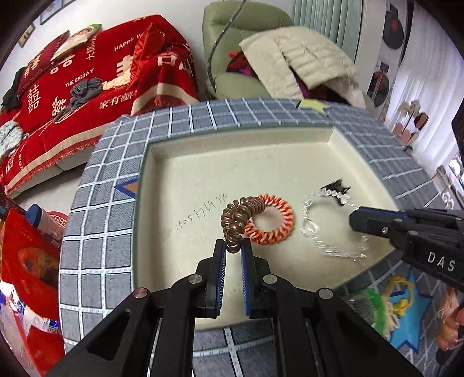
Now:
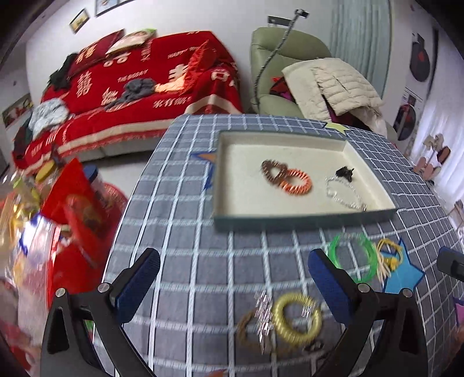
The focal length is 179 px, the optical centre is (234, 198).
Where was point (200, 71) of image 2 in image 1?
[146, 58]
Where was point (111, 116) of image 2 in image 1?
[60, 128]
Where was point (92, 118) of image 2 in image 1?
[43, 134]
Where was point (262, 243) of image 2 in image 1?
[227, 338]
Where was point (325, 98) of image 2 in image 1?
[294, 70]
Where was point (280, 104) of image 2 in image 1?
[240, 82]
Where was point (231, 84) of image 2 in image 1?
[181, 67]
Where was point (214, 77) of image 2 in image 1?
[160, 63]
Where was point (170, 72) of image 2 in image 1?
[118, 65]
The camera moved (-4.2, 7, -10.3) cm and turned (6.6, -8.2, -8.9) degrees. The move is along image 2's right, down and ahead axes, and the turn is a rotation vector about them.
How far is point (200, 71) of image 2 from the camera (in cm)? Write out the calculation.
Same point in image 1: (146, 58)
Lens distortion: too large to triangulate
Depth ≈ 88.4 cm
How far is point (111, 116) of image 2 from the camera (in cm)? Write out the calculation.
Same point in image 1: (60, 128)
Lens distortion: too large to triangulate
Depth ≈ 89.4 cm
